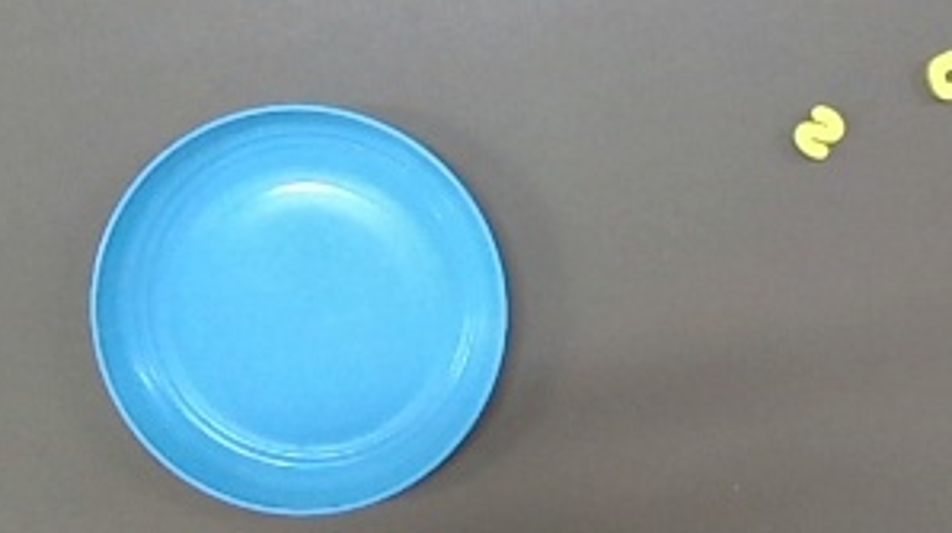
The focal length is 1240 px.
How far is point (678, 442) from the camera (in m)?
0.620
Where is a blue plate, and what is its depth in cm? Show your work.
Pixel: (298, 295)
Edge pixels: (94, 309), (506, 309)
Size in the image = 506 − 94 = 412 px
True size ≈ 19.7 cm
Depth = focal length × true size / size in the image = 1240 × 19.7 / 412 = 59.3 cm
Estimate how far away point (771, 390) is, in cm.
61.9
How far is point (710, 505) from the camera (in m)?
0.623
